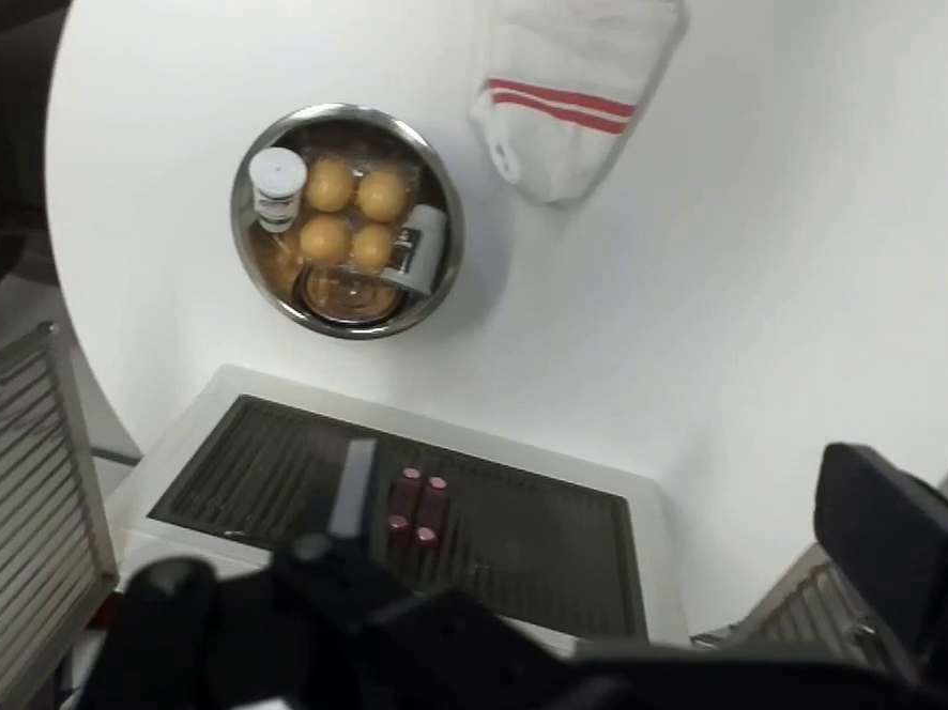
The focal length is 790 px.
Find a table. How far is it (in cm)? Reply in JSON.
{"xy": [780, 215], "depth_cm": 66.1}
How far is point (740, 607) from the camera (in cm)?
84.9
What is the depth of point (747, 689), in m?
0.094
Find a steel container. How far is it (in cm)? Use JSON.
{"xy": [456, 229], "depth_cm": 67.0}
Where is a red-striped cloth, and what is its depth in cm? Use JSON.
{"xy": [561, 151], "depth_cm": 64.2}
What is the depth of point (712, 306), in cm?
70.5
